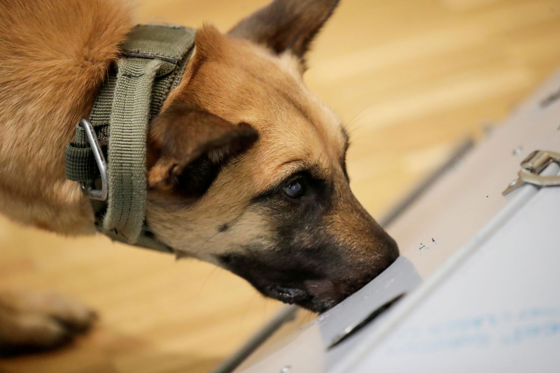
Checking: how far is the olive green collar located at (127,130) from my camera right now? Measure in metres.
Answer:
About 0.411 metres from the camera.
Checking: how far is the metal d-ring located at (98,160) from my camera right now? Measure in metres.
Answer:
About 0.410 metres from the camera.
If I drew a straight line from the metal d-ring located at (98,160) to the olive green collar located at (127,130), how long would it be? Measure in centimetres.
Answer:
About 2.6 centimetres.
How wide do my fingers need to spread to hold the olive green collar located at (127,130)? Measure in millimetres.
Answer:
I'd estimate 42 millimetres.
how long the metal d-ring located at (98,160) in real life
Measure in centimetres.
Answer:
That's around 5.2 centimetres.
